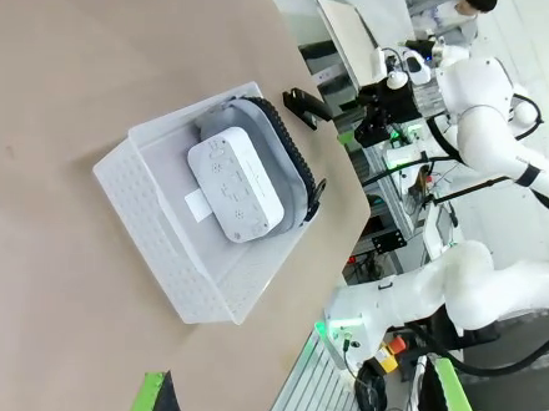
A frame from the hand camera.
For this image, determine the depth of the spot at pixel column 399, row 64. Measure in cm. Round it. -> 75 centimeters
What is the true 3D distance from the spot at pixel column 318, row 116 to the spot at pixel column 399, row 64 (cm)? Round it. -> 23 centimeters
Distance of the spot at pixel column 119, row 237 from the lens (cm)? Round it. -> 43 centimeters
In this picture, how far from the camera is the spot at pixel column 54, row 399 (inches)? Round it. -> 12 inches
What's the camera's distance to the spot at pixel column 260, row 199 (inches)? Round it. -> 21 inches
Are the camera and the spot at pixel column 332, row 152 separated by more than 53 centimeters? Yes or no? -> Yes
